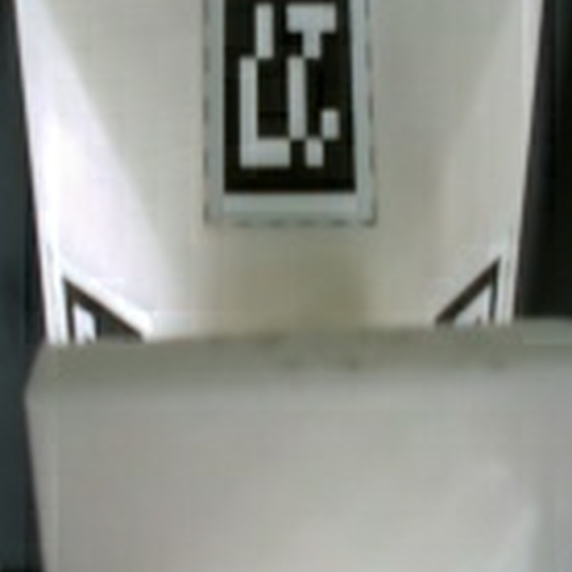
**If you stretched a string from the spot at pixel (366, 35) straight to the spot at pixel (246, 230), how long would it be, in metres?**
0.022 metres

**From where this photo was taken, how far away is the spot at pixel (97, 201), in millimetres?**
Roughly 89 millimetres from the viewpoint.

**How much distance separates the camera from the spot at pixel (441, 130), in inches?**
The spot at pixel (441, 130) sits about 3.6 inches away.

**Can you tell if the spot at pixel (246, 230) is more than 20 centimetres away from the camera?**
no

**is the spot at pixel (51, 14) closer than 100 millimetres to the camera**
yes

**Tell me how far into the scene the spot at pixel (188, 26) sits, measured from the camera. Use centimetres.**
Roughly 8.5 centimetres from the viewpoint.

